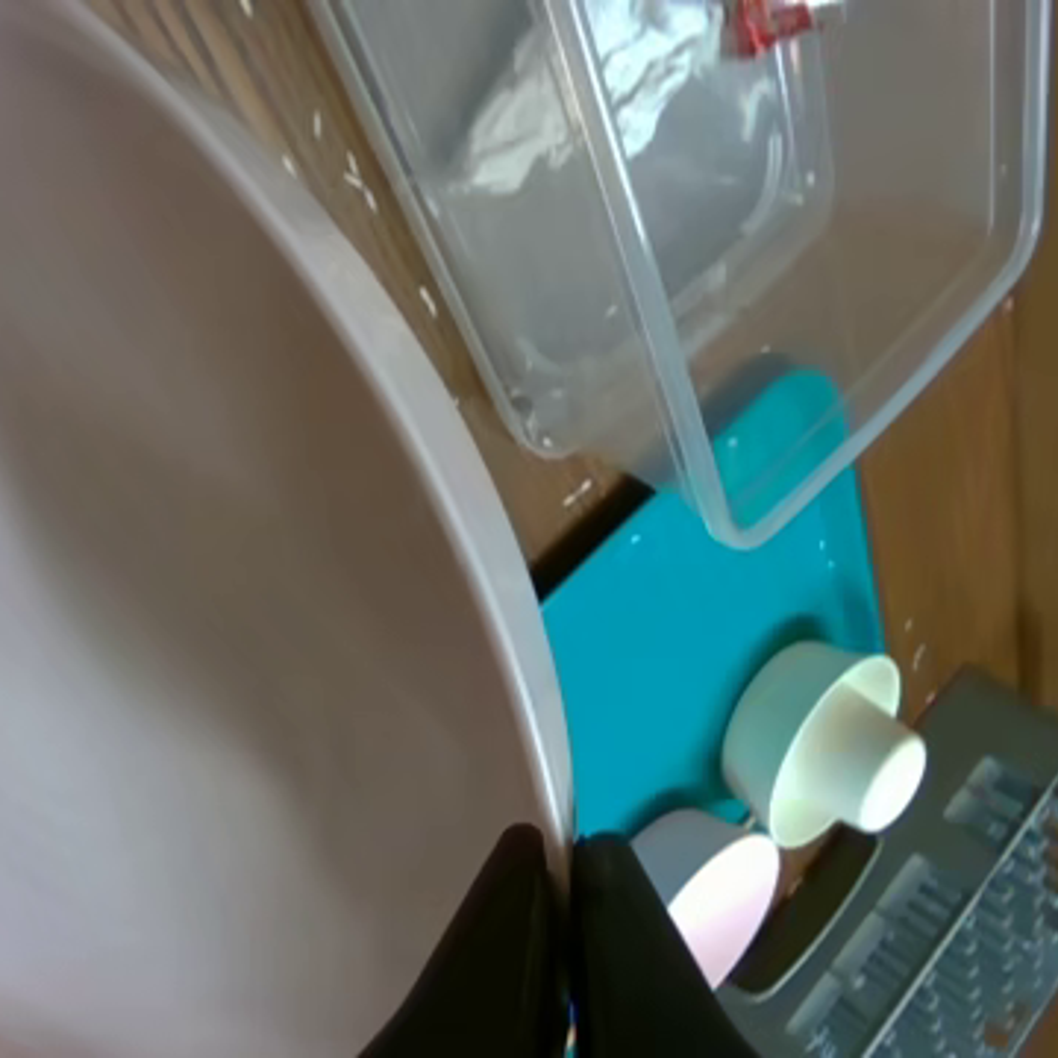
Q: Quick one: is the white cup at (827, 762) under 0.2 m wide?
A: yes
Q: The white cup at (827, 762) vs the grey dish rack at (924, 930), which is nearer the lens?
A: the white cup
